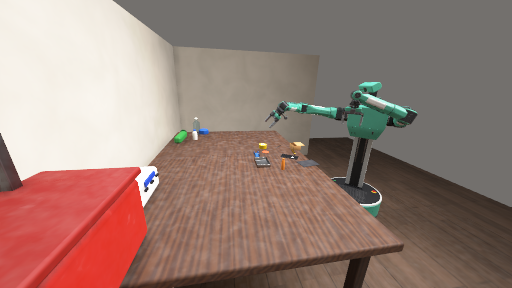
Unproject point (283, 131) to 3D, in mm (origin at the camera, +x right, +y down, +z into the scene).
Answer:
(540, -246, 3554)

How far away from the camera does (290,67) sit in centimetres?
319.7

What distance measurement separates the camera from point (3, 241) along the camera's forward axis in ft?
1.163

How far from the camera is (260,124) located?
342.6 cm

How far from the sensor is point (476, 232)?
185.0 centimetres

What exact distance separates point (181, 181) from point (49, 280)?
874mm

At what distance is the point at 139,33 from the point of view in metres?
1.651

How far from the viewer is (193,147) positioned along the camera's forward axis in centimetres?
183.8

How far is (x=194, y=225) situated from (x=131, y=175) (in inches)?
14.63

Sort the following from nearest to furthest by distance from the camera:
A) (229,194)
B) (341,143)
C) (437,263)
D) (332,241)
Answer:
(332,241) < (229,194) < (437,263) < (341,143)

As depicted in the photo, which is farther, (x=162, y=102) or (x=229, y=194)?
(x=162, y=102)

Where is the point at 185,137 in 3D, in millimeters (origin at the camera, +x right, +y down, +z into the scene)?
(-812, -75, 2084)

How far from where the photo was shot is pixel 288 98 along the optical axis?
336.5cm

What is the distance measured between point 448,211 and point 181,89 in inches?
157.93

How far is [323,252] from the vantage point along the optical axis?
2.355 feet

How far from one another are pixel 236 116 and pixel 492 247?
132.12 inches

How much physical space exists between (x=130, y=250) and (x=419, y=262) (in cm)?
210.2

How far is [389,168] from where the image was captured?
3.269 m

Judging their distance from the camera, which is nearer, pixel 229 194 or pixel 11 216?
pixel 11 216

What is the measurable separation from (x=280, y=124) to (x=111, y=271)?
3.201 m

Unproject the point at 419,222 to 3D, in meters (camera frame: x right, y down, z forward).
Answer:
(1.777, 0.853, 1.966)

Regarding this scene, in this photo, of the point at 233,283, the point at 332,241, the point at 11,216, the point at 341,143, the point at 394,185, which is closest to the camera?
the point at 11,216

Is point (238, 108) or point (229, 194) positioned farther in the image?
point (238, 108)
